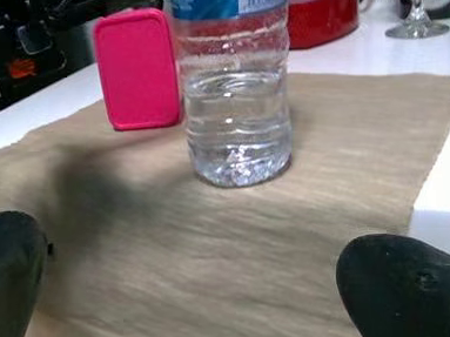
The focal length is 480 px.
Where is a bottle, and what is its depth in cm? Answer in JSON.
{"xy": [229, 6], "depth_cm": 22.9}
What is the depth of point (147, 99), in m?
0.387
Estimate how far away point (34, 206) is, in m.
0.366
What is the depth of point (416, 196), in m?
0.245
